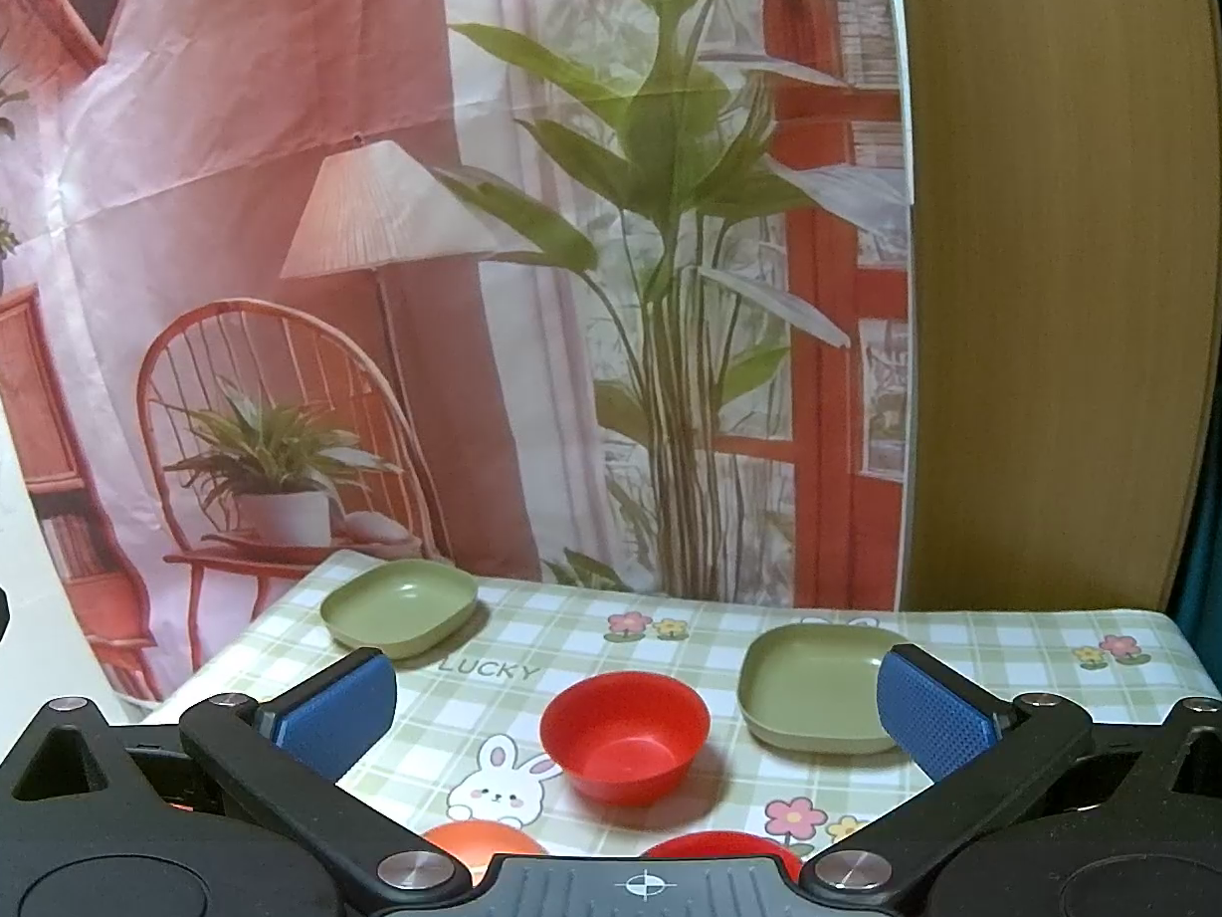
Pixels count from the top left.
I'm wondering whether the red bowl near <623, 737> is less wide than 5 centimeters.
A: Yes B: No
B: No
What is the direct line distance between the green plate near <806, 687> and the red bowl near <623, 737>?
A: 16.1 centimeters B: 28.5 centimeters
A: 16.1 centimeters
